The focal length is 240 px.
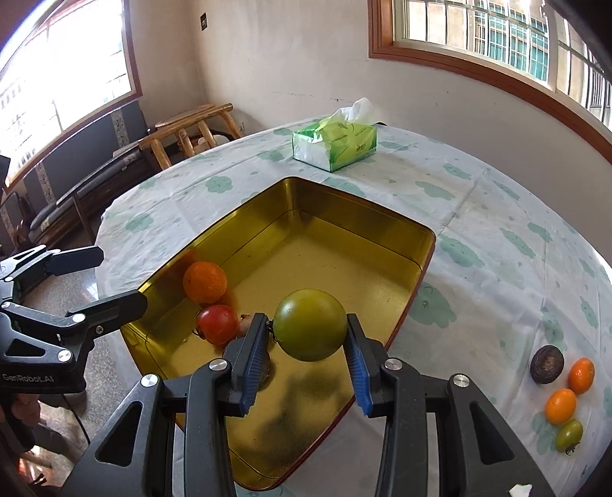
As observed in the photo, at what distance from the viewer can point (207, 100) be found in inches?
78.36

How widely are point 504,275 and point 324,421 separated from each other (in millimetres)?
247

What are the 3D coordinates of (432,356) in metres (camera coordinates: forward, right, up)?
(0.158, 0.104, -0.078)

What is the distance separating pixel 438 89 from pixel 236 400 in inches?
39.62

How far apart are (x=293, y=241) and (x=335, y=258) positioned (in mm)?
49

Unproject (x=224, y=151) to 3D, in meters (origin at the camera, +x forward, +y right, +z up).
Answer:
(0.450, -0.172, 0.233)

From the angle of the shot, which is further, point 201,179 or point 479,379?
point 201,179

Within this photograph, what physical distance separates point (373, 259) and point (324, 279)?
0.177 ft

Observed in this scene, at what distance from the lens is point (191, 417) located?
50 mm

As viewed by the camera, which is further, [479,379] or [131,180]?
[131,180]

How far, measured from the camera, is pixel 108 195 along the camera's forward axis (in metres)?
1.361

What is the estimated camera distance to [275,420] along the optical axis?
0.447ft

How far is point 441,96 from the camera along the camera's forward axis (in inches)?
23.86

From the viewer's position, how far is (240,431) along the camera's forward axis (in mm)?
130

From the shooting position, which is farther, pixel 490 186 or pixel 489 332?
pixel 490 186

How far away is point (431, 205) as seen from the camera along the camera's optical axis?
0.944 feet

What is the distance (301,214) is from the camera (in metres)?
0.277

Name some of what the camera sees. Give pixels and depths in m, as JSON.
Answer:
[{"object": "green tomato", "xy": [311, 325], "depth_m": 0.097}, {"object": "tin", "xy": [428, 245], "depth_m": 0.188}]
